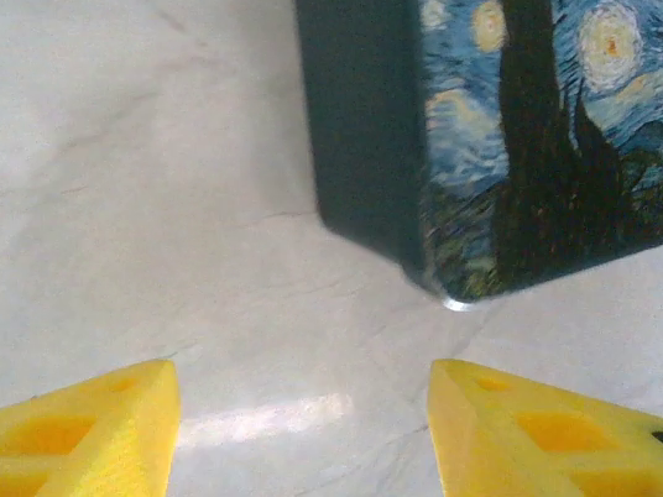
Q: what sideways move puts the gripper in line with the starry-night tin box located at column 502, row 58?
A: right 4.7cm
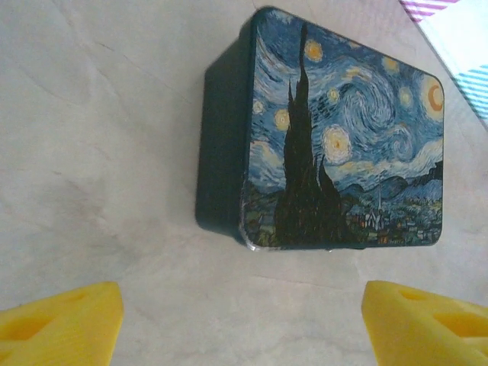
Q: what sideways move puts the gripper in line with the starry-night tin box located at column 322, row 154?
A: right 4.7cm
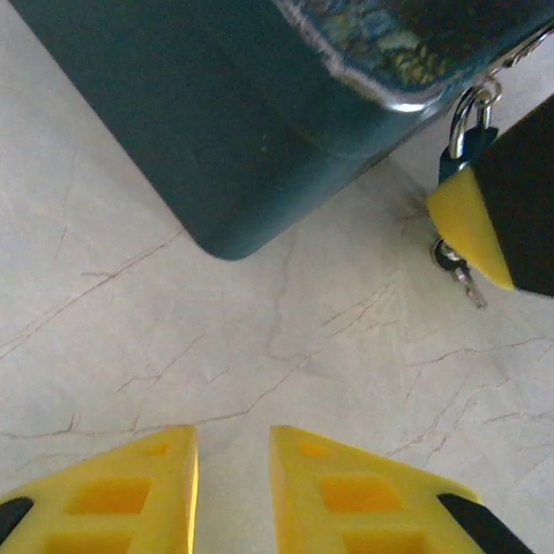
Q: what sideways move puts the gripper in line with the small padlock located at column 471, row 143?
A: right 7.8cm
